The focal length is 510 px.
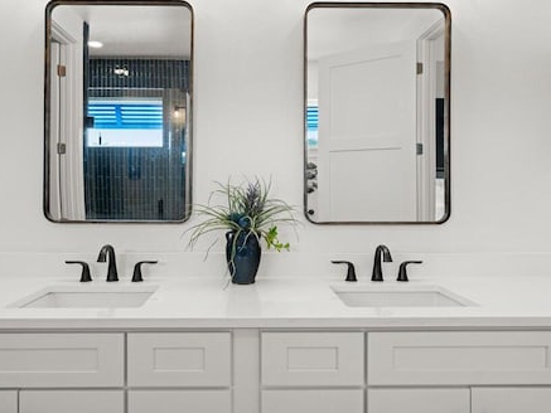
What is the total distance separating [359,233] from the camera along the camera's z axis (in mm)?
1986

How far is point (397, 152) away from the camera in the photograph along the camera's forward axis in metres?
1.96

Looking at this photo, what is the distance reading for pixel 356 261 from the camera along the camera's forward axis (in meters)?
1.98

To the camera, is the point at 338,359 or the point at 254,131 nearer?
the point at 338,359

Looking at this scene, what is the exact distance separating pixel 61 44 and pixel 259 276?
3.81 ft

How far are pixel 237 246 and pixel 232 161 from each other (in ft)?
1.12

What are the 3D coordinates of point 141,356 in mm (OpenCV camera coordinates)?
(-353, 396, 1342)

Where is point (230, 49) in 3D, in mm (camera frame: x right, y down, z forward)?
(-174, -600, 1923)

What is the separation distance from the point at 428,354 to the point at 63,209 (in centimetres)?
136

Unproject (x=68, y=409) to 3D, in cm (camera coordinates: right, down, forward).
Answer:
(-54, 53, 133)

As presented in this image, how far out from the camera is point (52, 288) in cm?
176

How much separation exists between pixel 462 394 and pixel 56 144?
1.59 meters

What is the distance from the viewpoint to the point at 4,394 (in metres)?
1.32

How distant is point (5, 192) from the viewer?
6.16ft

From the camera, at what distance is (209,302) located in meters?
1.53

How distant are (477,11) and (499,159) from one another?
1.89 ft

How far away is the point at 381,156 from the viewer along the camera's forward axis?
6.39 ft

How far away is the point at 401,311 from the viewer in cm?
145

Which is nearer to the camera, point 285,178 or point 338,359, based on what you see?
point 338,359

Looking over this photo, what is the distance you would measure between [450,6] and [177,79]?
3.57 feet

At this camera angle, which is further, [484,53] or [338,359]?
[484,53]
